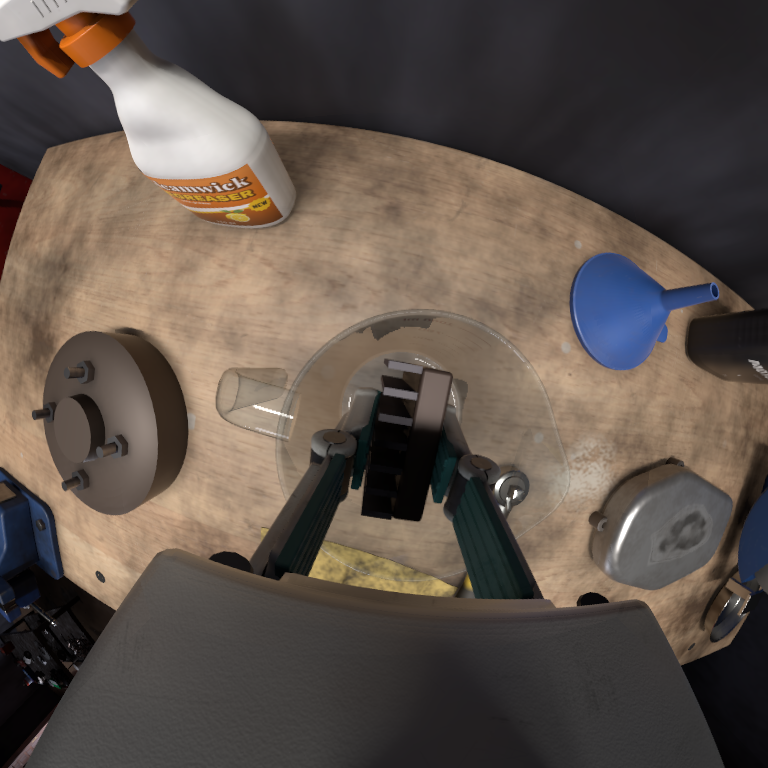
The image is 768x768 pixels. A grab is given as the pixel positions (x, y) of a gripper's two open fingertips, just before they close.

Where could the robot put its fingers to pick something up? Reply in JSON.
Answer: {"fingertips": [[668, 272], [683, 326]]}

